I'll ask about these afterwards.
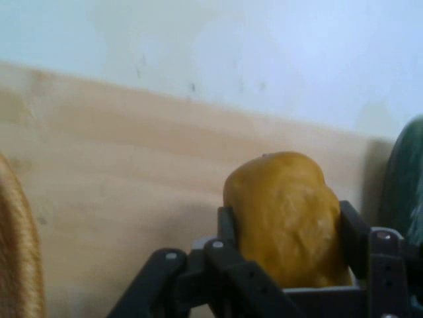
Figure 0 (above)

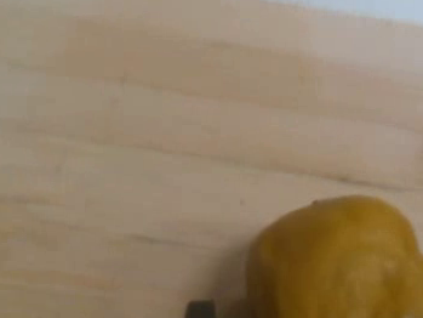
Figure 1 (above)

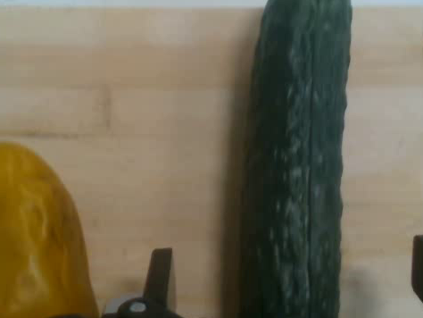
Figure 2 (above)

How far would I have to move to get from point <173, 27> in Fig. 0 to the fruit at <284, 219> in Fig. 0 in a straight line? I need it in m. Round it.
0.24
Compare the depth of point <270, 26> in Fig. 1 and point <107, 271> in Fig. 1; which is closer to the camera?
point <107, 271> in Fig. 1
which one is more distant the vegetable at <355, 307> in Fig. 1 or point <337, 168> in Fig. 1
point <337, 168> in Fig. 1
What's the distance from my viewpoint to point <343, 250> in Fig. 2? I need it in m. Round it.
0.23
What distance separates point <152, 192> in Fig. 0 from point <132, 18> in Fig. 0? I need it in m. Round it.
0.16
